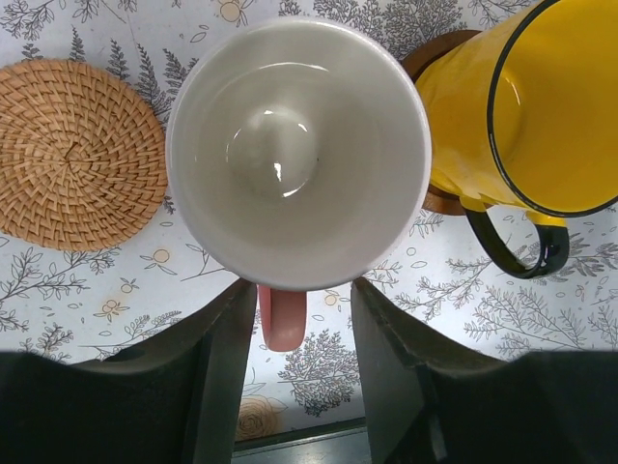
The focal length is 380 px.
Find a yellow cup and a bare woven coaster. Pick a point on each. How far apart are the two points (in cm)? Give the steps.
Yellow cup: pixel (521, 105), depth ~ 22.4 cm
Bare woven coaster: pixel (72, 155), depth ~ 19.2 cm
Offset across the image ~ 25.2 cm
Depth offset = 22.4 - 19.2 = 3.2 cm
Total distance = sqrt(offset across the image**2 + depth offset**2) = sqrt(25.2**2 + 3.2**2) = 25.4 cm
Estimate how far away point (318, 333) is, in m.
0.247
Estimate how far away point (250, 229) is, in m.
0.129
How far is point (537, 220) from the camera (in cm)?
16.6
